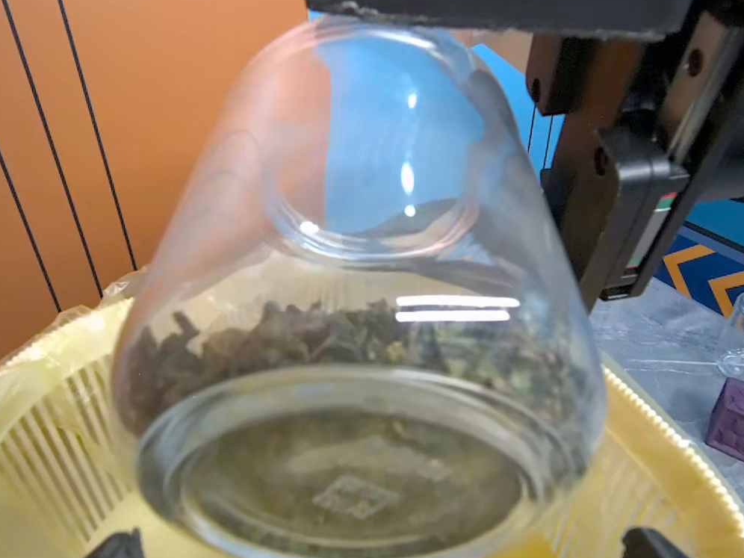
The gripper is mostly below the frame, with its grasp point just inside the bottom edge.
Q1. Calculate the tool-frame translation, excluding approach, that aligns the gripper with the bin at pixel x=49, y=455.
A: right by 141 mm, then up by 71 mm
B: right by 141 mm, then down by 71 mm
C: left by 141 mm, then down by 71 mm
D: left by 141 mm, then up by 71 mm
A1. C

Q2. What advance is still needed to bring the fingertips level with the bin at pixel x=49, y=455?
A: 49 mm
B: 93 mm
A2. B

